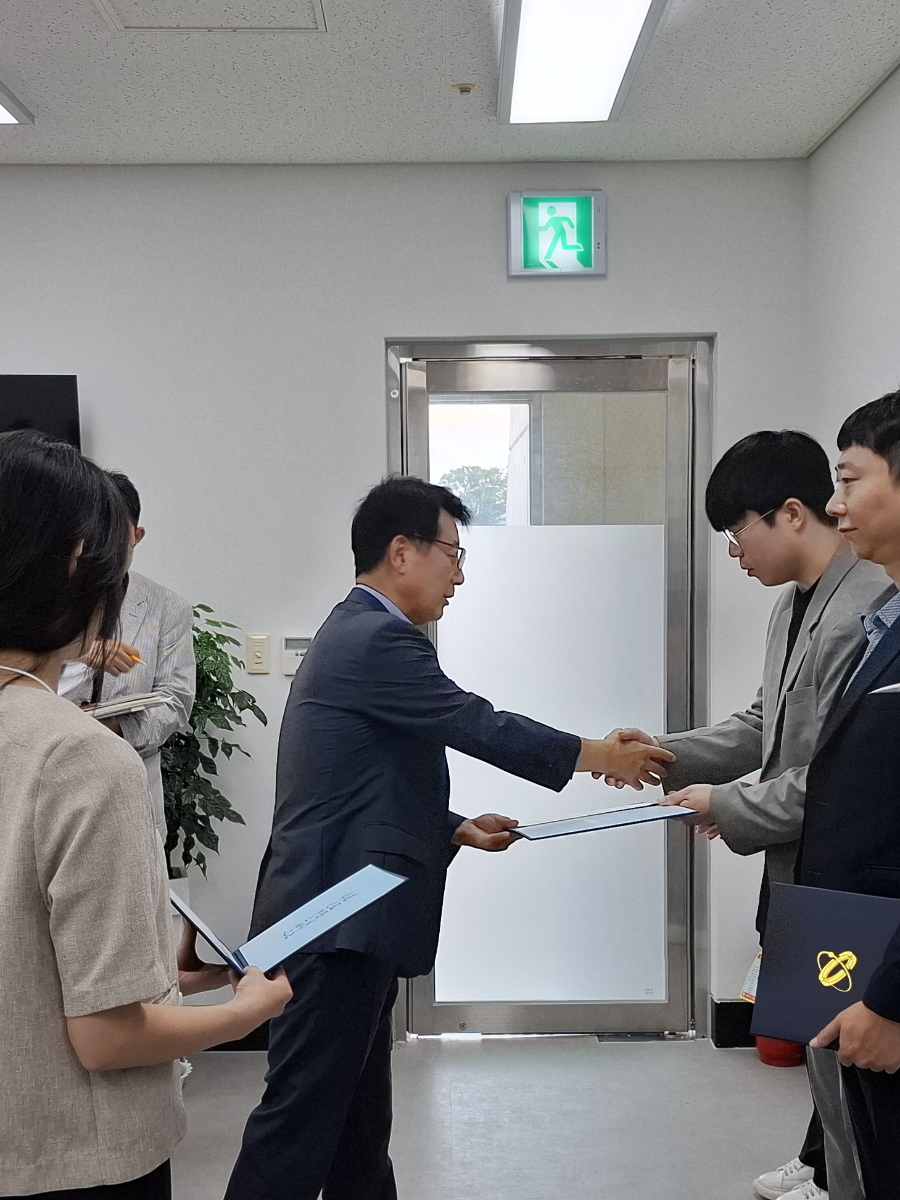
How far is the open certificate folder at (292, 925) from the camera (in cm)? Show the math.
Edge pixels: (173, 909), (405, 877)
True span ≈ 29.6 cm
Span in the image = √((405 − 173)² + (909 − 877)²) = 234 px
Focal length ≈ 1670 px
Distance = focal length × true span / span in the image = 1670 × 29.6 / 234 = 211.2 cm
